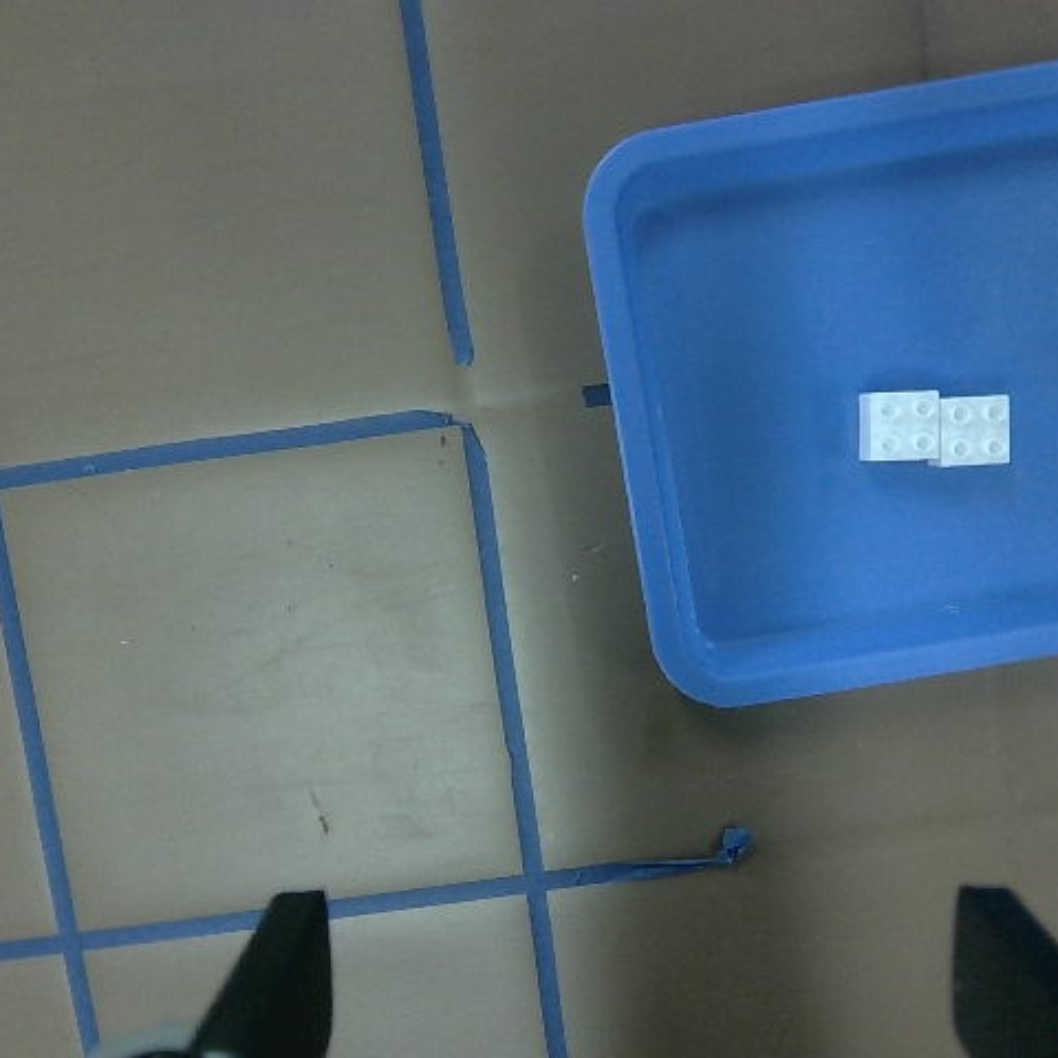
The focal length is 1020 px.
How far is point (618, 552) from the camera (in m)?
0.504
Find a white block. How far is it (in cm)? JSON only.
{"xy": [898, 419], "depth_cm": 47.7}
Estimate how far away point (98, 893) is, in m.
0.521
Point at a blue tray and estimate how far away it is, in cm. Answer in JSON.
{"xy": [1039, 232], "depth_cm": 48.8}
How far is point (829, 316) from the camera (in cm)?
49.2
